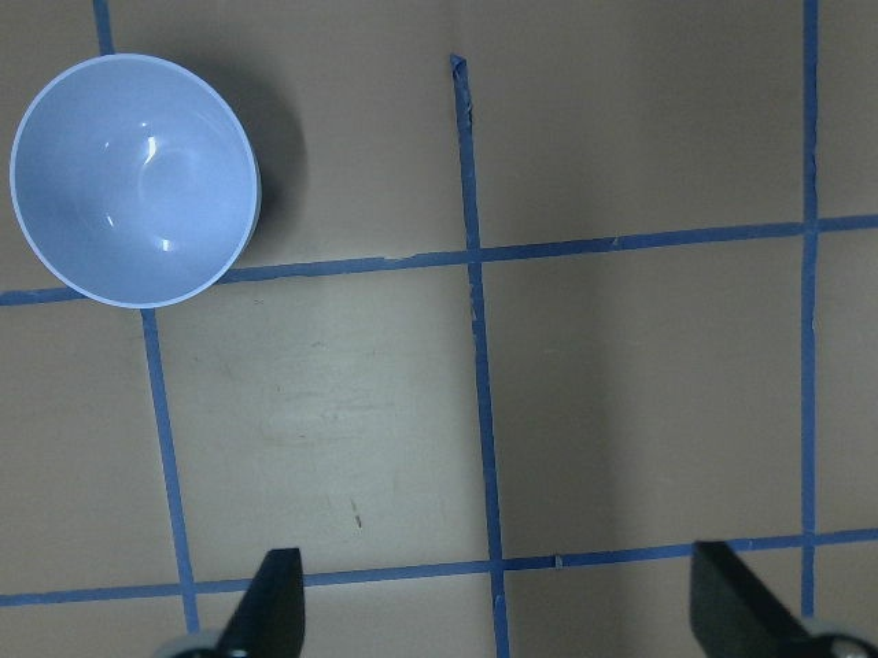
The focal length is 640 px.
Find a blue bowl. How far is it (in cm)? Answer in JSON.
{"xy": [135, 172], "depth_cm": 43.9}
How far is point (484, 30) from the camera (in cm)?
43.7
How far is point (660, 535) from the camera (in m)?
0.491
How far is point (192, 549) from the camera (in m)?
0.493
